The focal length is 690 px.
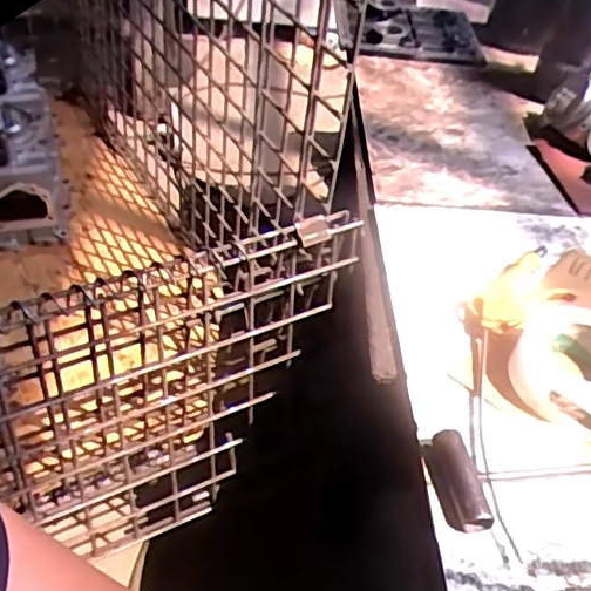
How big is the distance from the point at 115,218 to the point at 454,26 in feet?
2.262

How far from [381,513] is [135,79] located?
0.803 m

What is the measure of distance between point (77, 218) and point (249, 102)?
0.496 metres

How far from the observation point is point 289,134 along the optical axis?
0.786 meters

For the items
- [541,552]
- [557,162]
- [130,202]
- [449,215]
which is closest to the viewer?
[541,552]

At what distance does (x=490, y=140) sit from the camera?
1.000 meters

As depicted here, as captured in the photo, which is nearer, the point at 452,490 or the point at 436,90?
the point at 452,490

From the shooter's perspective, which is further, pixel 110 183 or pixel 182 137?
pixel 110 183

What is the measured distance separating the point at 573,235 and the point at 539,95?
0.341m

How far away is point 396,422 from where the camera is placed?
0.947 metres

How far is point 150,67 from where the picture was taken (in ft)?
3.621

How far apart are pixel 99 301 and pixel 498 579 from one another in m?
0.409

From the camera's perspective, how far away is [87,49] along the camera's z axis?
51.41 inches

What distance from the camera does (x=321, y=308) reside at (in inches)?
31.76

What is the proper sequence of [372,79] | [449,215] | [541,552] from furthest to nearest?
[372,79]
[449,215]
[541,552]

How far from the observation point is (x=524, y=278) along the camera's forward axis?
0.788m

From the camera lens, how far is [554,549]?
54.5 centimetres

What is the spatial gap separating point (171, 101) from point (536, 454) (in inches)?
30.22

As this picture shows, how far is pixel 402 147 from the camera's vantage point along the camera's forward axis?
95.5 centimetres

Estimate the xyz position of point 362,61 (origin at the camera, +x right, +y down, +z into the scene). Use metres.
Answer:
(0.104, -0.364, 1.094)

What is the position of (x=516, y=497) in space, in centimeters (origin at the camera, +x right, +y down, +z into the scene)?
(18.3, 16.8, 57.7)

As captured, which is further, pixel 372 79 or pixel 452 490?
pixel 372 79

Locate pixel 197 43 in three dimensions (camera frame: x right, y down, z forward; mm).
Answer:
(-131, -335, 928)
